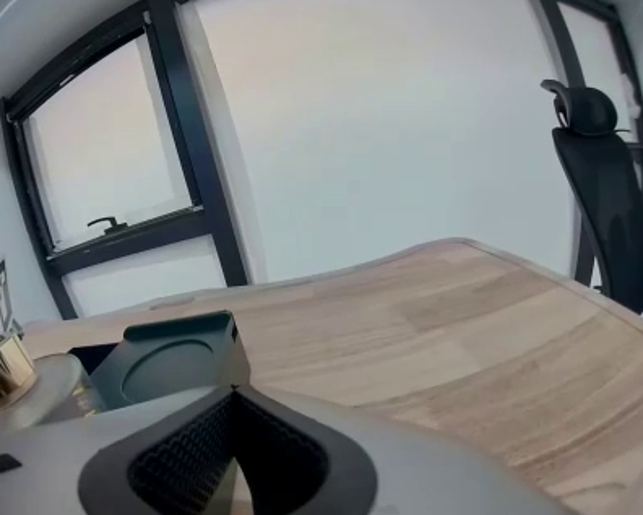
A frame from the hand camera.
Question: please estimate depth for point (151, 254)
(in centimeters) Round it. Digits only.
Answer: 74

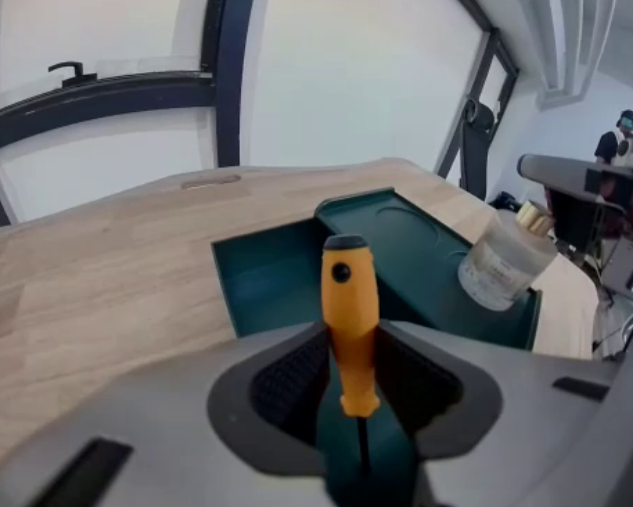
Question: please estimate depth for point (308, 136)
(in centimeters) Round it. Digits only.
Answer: 79

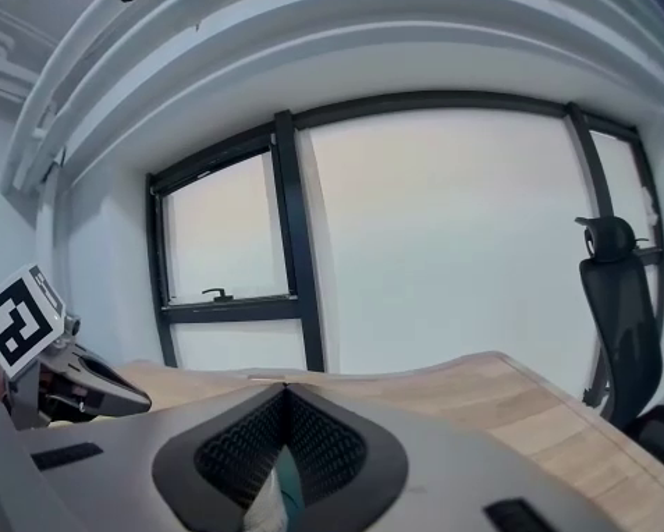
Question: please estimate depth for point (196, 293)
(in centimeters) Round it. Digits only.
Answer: 94

